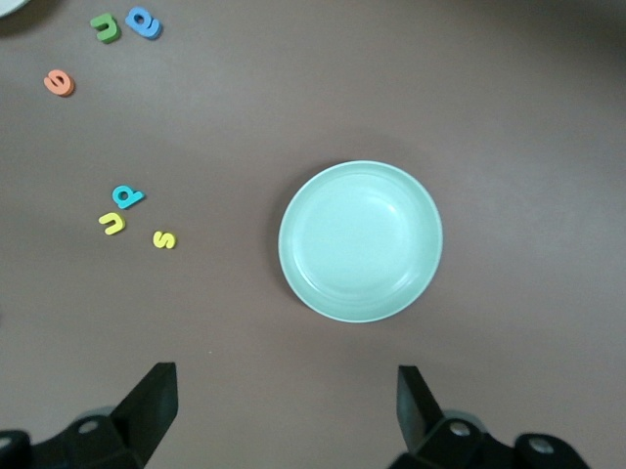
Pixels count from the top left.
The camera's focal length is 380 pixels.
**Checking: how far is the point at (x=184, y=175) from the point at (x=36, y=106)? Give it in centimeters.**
A straight line from the point at (x=184, y=175) to the point at (x=36, y=106) would be 17.8cm long.

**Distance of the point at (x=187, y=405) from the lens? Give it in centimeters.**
From the viewpoint of this photo, the point at (x=187, y=405) is 49.9cm away.

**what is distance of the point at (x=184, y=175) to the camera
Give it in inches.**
In this image, the depth of the point at (x=184, y=175) is roughly 17.7in.

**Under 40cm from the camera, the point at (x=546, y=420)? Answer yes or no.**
no

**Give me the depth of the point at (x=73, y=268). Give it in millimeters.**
Seen from the camera, the point at (x=73, y=268) lies at a depth of 458mm.

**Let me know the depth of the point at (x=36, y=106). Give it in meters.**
The point at (x=36, y=106) lies at roughly 0.425m from the camera.

